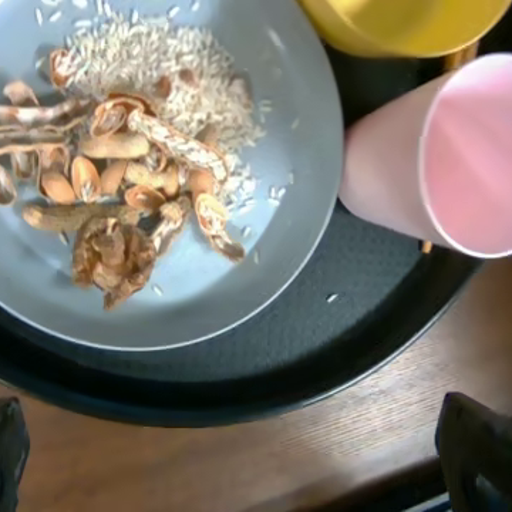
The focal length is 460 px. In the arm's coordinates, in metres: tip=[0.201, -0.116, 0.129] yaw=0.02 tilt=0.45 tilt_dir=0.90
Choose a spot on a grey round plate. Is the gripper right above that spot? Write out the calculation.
Grey round plate: at (205, 297)
Going straight down, the gripper lands at: (151, 295)
Offset right in the image ≈ 0.026 m
Offset up in the image ≈ -0.003 m
Image right, in the arm's axes = (cos(yaw), sin(yaw)) = (cos(0.02), sin(0.02)) = (1.000, 0.020)
Image up, in the arm's axes = (-sin(yaw), cos(yaw)) = (-0.020, 1.000)
Move = offset right × image right + offset up × image up = 0.026 × (1.000, 0.020) + (-0.003) × (-0.020, 1.000) = (0.026, -0.002) m
Target = tip + move = (0.201, -0.116) + (0.026, -0.002) = (0.227, -0.118) m
Distance to move = √(0.026² + (-0.002)²) = 0.026 m
Lined up (within 0.02 m)? 0.026 ≥ 0.02, so no
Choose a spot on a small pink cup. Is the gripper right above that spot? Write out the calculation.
Small pink cup: at (491, 150)
Going straight down, the gripper lands at: (151, 295)
Offset right in the image ≈ 0.152 m
Offset up in the image ≈ 0.071 m
Image right, in the arm's axes = (cos(yaw), sin(yaw)) = (cos(0.02), sin(0.02)) = (1.000, 0.020)
Image up, in the arm's axes = (-sin(yaw), cos(yaw)) = (-0.020, 1.000)
Move = offset right × image right + offset up × image up = 0.152 × (1.000, 0.020) + 0.071 × (-0.020, 1.000) = (0.151, 0.074) m
Target = tip + move = (0.201, -0.116) + (0.151, 0.074) = (0.352, -0.042) m
Distance to move = √(0.151² + 0.074²) = 0.168 m
Lined up (within 0.02 m)? 0.168 ≥ 0.02, so no
